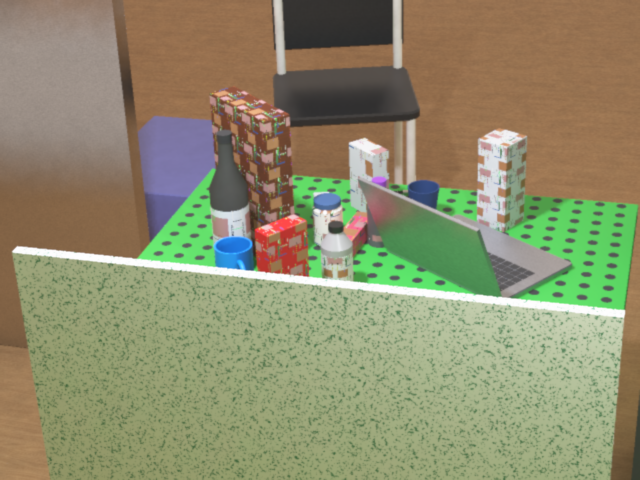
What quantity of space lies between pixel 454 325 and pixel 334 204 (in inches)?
27.01

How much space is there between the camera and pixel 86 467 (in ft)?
7.681

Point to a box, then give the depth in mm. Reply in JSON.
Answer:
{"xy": [501, 179], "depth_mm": 2645}

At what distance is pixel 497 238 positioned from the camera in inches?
104.17

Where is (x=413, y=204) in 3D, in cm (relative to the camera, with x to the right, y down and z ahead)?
(17.6, -6.7, 240.6)

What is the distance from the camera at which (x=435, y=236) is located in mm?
2430

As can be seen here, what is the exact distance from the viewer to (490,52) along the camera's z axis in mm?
5630

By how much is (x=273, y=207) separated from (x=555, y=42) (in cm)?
348.5

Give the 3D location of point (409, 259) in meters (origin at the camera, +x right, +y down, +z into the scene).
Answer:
(0.181, 0.039, 2.586)

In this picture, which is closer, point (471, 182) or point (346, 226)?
point (346, 226)

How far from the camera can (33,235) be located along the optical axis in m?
3.397

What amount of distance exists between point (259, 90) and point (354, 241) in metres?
2.795

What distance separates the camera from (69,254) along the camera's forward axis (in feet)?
7.030

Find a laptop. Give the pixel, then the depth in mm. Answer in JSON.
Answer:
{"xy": [459, 246], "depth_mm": 2385}

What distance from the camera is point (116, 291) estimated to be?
84.10 inches

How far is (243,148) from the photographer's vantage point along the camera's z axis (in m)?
2.536

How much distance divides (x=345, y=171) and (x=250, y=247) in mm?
2141

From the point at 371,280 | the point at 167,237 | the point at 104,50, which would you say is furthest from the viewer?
the point at 104,50

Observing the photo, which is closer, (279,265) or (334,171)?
(279,265)
